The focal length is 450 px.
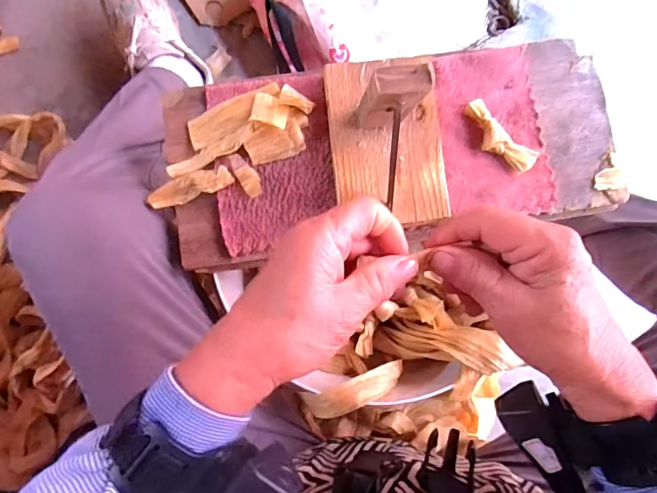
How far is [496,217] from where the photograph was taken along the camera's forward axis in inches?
9.75

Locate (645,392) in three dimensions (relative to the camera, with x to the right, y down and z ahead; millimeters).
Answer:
(166, 76, 233)

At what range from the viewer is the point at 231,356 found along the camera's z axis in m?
0.229

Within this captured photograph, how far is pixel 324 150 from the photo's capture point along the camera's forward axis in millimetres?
382

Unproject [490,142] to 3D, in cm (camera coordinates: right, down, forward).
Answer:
(13.6, -8.8, 37.2)

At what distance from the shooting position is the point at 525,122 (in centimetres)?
38.0

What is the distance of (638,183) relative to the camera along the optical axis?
2.526ft

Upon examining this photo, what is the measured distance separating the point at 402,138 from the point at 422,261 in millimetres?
139

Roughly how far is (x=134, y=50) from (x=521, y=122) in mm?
497

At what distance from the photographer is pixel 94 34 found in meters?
0.711

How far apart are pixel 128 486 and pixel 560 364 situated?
228mm

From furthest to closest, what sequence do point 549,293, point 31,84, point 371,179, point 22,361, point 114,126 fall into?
1. point 31,84
2. point 22,361
3. point 114,126
4. point 371,179
5. point 549,293

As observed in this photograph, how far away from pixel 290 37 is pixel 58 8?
40.1 cm

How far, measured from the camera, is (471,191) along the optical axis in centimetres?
38.1

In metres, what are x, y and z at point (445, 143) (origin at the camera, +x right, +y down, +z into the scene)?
(0.101, -0.088, 0.381)

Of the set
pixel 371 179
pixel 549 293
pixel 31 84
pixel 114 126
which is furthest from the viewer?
pixel 31 84

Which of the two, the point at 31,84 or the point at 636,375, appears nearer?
the point at 636,375

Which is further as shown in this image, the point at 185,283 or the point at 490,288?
the point at 185,283

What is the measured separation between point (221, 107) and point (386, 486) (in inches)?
12.74

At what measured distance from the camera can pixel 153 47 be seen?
0.591 m

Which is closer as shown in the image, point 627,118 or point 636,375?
point 636,375

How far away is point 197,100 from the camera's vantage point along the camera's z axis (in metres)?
0.391

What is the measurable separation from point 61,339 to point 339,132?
0.269 m
